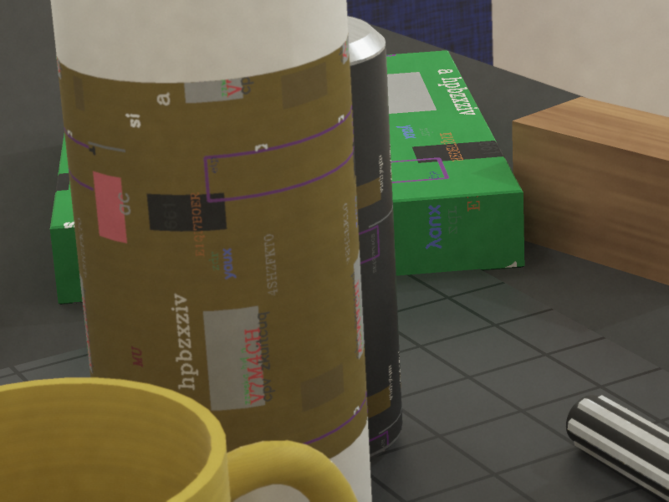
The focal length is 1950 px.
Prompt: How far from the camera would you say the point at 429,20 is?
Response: 250.9cm

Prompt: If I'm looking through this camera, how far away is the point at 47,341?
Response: 71.2cm

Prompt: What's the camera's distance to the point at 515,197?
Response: 74.4cm

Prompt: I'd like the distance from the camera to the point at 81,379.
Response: 44.1cm

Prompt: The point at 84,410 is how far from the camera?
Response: 44.1cm

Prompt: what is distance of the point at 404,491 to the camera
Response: 58.9cm

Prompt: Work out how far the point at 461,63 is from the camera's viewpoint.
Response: 102.8cm

